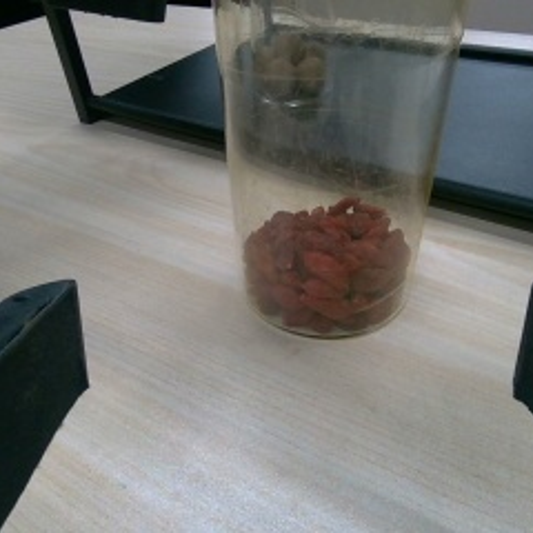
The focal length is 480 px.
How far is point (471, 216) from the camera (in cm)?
21.6
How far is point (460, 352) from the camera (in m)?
0.16
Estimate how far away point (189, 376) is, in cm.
15.7
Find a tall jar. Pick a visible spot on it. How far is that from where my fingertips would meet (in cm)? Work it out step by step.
Where the fingertips would meet: at (292, 295), depth ≈ 11.2 cm
Tall jar: at (334, 167), depth ≈ 12.9 cm
Forward = object depth - fingertip depth = 12.9 - 11.2 = 1.7 cm
Right of the fingertips ≈ 1.2 cm
Down from the fingertips ≈ -3.3 cm
Distance = √(forward² + right² + down²) = √(1.7² + 1.2² + (-3.3)²) = 3.9 cm
